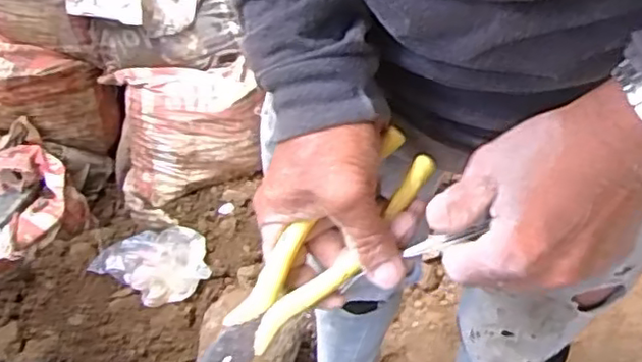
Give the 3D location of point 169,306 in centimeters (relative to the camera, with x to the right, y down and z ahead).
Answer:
(-29.8, 24.7, 128.4)

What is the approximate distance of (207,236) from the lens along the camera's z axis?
4.359ft

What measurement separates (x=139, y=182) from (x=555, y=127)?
1195 millimetres

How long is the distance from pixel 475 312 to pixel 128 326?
34.10 inches

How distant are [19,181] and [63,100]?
0.688 feet

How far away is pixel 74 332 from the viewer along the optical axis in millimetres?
1302

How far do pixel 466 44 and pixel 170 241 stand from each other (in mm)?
1030

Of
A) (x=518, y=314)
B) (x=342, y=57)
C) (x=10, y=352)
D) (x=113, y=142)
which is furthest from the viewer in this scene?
(x=113, y=142)

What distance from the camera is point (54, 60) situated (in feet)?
4.665

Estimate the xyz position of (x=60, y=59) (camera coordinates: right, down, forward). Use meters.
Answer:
(-0.570, -0.265, 1.427)

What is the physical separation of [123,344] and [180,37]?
62.4 cm

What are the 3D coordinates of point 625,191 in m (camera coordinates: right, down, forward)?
(0.146, 0.005, 0.318)

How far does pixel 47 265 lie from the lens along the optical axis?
1316 mm

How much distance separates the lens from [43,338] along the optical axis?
1.291 meters

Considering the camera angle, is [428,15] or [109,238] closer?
[428,15]

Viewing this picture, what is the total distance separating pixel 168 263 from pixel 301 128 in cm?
96.0

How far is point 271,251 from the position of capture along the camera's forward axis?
0.397 meters

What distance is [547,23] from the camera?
0.319m

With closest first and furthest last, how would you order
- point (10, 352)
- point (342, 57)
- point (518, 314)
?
1. point (342, 57)
2. point (518, 314)
3. point (10, 352)

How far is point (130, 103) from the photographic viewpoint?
4.490 feet

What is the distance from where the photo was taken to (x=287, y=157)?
0.373m

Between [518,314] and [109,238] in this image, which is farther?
[109,238]

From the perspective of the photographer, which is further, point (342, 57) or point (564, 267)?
point (342, 57)
